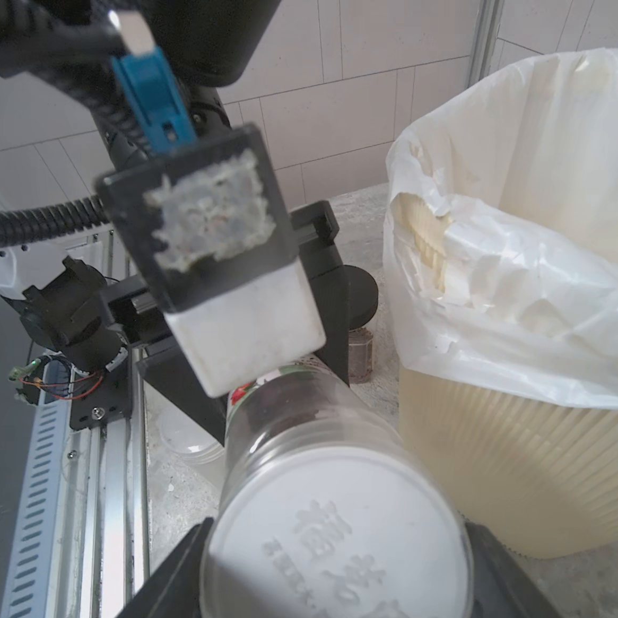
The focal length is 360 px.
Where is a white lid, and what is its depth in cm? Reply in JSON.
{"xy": [337, 551], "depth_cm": 7.7}
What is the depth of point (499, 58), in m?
0.660
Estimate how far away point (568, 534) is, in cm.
25.6
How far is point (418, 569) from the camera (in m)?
0.078
